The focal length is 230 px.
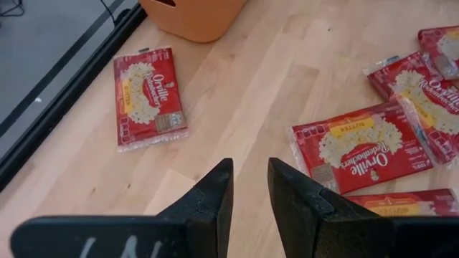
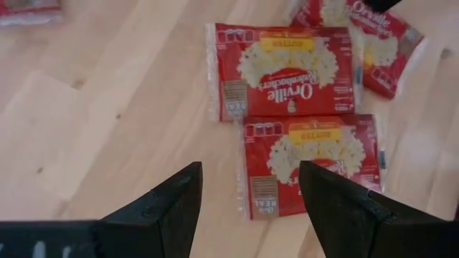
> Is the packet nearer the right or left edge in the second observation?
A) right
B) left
B
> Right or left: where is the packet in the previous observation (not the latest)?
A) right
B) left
A
